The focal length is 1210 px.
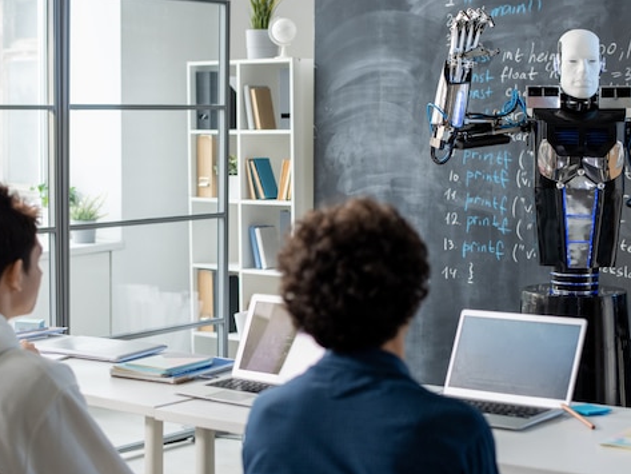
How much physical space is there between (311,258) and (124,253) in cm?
338

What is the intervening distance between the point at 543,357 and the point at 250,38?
11.4 feet

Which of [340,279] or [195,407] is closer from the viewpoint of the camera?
[340,279]

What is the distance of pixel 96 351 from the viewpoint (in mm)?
3467

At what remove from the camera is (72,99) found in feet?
15.5

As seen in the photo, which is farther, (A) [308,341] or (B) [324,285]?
(A) [308,341]

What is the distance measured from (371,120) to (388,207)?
394 cm

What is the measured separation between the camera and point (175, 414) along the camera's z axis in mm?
2787

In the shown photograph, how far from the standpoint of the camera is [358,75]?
558 centimetres

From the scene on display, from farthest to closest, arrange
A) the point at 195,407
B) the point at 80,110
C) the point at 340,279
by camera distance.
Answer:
the point at 80,110, the point at 195,407, the point at 340,279

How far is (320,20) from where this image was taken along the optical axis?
5694 millimetres

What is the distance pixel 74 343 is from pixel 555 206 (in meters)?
1.49

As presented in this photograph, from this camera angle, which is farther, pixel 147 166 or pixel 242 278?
pixel 242 278

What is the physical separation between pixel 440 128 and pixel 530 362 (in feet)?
3.78

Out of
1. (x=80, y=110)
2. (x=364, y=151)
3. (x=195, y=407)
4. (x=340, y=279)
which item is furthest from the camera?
(x=364, y=151)

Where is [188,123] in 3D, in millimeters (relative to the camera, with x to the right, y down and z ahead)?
(-531, -475, 5089)

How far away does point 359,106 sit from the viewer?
5576 millimetres

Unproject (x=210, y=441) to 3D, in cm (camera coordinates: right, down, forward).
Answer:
(-26, 50, 298)

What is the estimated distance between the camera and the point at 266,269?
19.4ft

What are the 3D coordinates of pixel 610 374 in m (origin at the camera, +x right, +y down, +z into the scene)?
(0.85, 0.40, 3.50)

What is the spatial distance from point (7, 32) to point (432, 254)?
2.03 m

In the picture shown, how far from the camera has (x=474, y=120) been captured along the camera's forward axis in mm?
3780

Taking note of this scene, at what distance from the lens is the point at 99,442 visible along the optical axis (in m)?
2.02
